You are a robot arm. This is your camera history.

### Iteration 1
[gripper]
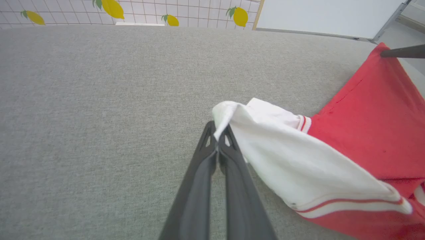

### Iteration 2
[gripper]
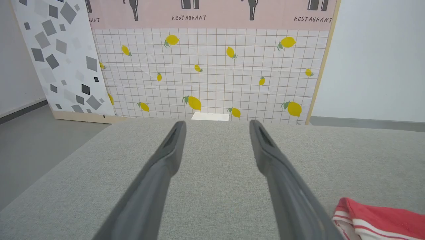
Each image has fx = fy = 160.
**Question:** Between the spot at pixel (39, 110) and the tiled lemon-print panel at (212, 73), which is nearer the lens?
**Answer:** The tiled lemon-print panel at (212, 73)

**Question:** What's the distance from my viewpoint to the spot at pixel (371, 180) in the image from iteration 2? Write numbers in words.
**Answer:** Ten inches

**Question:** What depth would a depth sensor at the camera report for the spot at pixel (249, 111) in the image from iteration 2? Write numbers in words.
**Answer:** Thirty-eight inches

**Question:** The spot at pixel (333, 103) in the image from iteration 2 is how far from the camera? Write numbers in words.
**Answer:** Forty-two inches

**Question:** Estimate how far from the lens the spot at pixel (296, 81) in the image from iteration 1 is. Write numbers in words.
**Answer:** Ten inches

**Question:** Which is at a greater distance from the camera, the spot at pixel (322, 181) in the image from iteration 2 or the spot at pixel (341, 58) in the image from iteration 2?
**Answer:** The spot at pixel (341, 58) in the image from iteration 2

